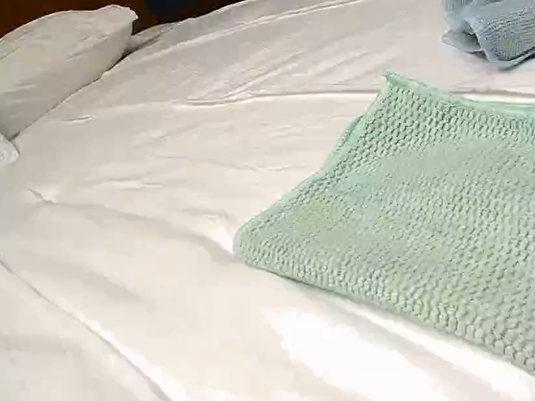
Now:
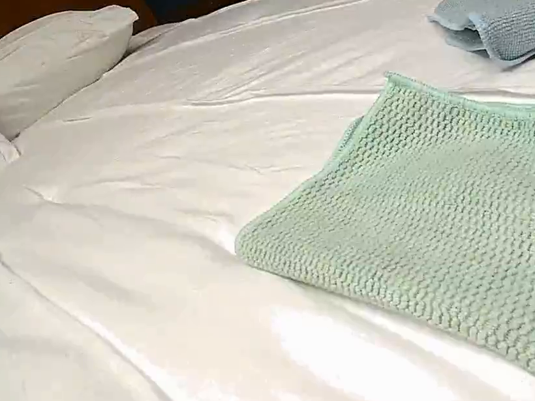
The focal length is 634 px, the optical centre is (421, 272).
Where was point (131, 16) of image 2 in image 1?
[130, 16]
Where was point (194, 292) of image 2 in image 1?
[192, 291]
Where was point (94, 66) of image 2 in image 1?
[94, 65]
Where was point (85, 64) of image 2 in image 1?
[84, 64]
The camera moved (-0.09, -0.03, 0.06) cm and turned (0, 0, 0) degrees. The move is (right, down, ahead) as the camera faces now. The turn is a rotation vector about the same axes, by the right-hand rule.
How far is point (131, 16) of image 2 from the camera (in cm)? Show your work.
In image 1: (130, 16)
Lens distortion: too large to triangulate
Depth ≈ 129.0 cm
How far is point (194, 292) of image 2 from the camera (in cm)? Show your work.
In image 1: (192, 291)
Lens distortion: small
Corrected for the turn = (192, 291) rotated by (0, 0, 0) degrees = (192, 291)
Disparity in x = 192 - 194 = -2 px, too small to triangulate
Depth ≈ 32.1 cm
